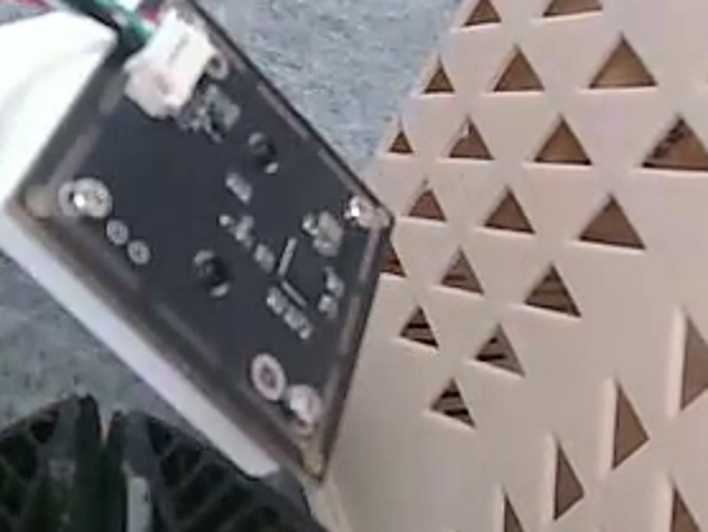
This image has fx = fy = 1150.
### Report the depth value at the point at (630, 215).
16.5 cm

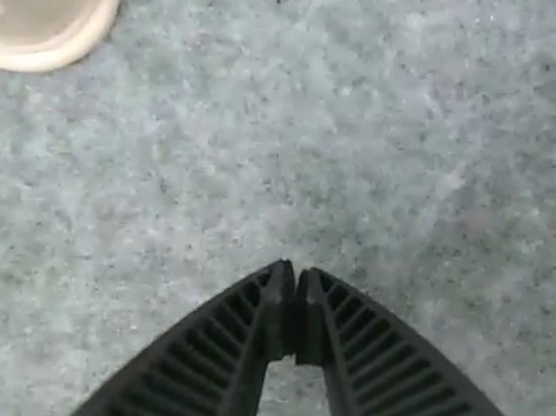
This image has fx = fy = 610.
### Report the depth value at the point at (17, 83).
14.2 cm

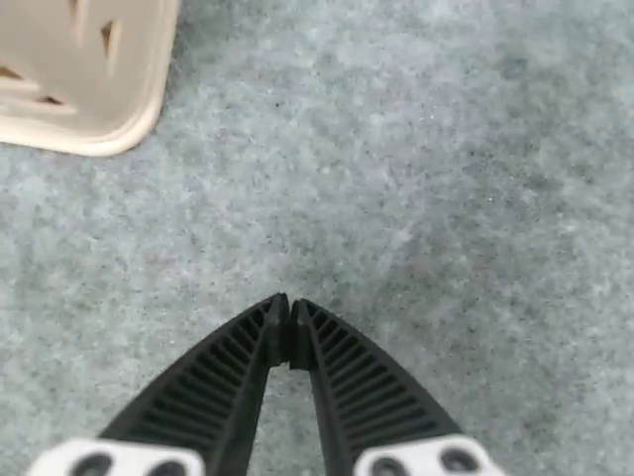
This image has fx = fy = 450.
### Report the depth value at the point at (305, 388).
13.3 cm

